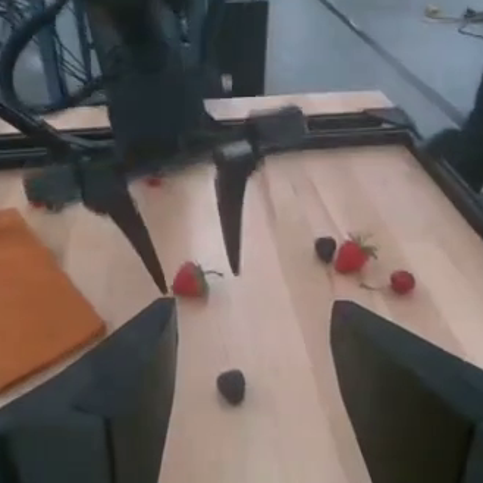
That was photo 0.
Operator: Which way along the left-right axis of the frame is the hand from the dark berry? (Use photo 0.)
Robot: left
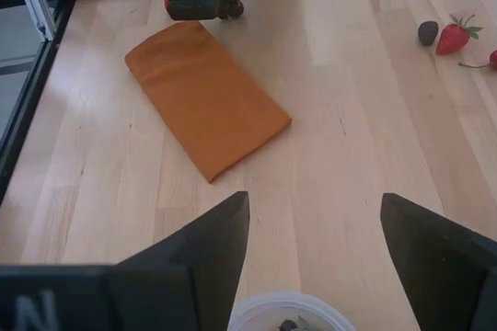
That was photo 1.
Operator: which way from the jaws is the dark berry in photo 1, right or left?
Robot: right
